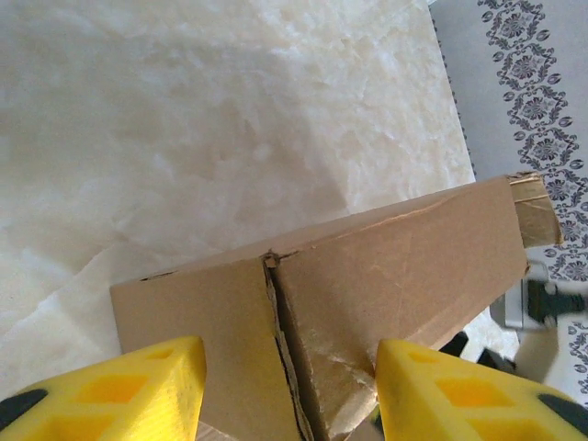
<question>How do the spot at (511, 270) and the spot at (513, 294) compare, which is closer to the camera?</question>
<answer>The spot at (511, 270)</answer>
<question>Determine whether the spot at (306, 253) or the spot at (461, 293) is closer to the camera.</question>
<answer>The spot at (306, 253)</answer>
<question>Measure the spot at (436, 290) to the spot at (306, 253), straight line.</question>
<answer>0.061 metres</answer>
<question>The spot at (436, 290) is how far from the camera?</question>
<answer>0.124 metres</answer>
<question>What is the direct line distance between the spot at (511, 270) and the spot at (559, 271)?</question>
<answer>0.462 metres</answer>
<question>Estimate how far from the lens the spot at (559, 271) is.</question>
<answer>0.524 metres</answer>
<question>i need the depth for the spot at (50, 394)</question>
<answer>0.063 metres</answer>
